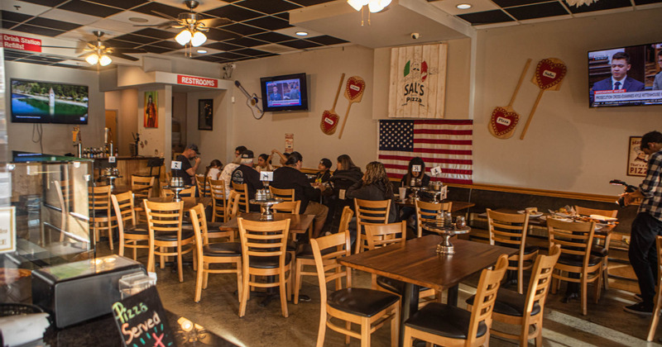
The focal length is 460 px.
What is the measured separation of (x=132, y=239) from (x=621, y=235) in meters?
6.09

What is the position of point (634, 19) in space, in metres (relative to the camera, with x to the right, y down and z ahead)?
(3.88, -1.98, 5.84)

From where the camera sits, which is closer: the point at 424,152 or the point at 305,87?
the point at 424,152

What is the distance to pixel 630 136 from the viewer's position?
592cm

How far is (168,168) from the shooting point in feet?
33.8

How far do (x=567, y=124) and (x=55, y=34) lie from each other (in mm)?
8851

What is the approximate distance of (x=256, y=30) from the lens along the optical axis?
25.0 ft

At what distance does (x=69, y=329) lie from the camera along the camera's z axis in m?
1.37

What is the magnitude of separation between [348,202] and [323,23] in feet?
8.81

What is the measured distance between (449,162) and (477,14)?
231 centimetres

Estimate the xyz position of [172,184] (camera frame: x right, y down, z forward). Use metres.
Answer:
(-2.04, 0.14, 5.89)

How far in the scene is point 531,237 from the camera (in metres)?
6.41

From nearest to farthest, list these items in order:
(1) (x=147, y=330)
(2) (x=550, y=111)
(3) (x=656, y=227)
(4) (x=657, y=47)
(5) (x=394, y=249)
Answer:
(1) (x=147, y=330) → (5) (x=394, y=249) → (3) (x=656, y=227) → (4) (x=657, y=47) → (2) (x=550, y=111)

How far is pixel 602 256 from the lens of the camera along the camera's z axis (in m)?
4.95

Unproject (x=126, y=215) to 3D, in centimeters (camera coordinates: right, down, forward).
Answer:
(-310, 63, 692)

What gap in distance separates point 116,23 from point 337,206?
4.63 meters

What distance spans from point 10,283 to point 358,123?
7.22m

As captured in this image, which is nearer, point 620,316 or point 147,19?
point 620,316

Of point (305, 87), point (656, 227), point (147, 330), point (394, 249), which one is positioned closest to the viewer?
point (147, 330)

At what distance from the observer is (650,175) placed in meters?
4.46

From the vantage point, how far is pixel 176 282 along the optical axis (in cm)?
517

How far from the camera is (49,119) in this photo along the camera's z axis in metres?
12.4

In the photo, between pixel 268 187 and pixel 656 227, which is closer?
pixel 656 227
